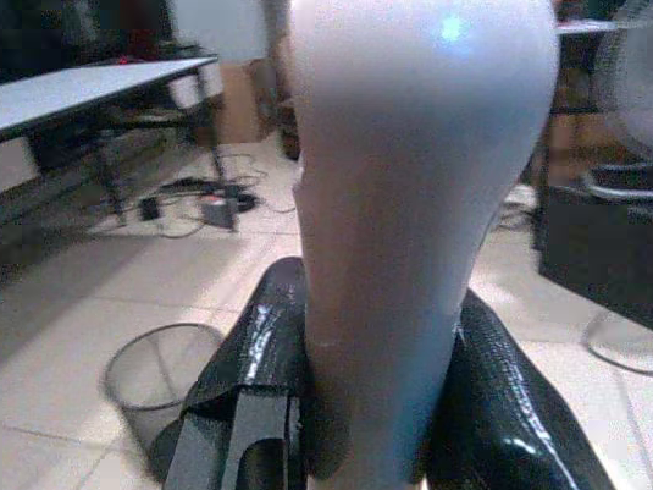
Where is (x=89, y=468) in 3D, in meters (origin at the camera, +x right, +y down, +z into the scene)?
(-0.453, 0.427, 0.936)

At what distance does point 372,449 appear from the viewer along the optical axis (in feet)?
0.221

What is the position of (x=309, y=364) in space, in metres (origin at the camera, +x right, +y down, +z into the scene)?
(-0.002, 0.016, 0.065)

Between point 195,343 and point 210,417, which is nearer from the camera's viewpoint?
point 210,417

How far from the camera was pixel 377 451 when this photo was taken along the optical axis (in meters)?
0.067

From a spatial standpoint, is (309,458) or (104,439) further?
(104,439)

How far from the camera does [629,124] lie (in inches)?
38.29

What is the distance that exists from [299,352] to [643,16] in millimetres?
1166

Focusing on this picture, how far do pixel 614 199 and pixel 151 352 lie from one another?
985 millimetres

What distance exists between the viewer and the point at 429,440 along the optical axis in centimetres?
6.9

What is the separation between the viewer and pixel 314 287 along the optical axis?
2.37 inches

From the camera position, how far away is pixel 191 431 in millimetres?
62

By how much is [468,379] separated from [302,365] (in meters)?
0.021

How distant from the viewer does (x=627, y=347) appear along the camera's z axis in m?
1.031

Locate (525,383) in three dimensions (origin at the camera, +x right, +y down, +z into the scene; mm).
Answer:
(24, 17, 61)

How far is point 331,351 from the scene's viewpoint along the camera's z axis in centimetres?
6.1

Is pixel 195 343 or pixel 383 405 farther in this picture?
pixel 195 343

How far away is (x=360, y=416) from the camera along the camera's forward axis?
0.211 ft

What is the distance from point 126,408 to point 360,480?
3.027 ft
